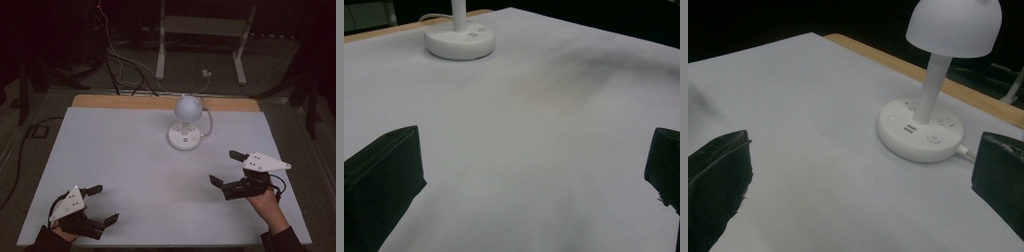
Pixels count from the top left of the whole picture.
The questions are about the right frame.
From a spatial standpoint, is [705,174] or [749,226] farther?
[749,226]

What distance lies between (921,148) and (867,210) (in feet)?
0.334

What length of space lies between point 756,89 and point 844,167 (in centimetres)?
24.1

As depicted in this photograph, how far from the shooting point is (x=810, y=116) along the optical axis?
0.362 m

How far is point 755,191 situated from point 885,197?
0.149 m

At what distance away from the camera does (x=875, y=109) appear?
392 millimetres

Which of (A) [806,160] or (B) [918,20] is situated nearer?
(B) [918,20]

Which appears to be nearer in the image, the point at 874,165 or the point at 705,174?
the point at 705,174

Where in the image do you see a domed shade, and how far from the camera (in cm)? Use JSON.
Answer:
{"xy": [954, 27], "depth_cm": 21.4}

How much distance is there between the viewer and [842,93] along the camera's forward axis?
1.394ft

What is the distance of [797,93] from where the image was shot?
414mm

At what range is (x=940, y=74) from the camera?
27.3cm

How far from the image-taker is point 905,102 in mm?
361

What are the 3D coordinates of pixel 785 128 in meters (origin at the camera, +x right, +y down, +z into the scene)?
(-0.107, 0.004, 0.337)

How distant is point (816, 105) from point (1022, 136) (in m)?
0.327

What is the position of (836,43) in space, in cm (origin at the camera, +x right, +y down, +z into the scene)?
(-5.3, -22.0, 60.5)

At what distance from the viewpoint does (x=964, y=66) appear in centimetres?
214.0

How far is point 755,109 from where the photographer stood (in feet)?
1.200
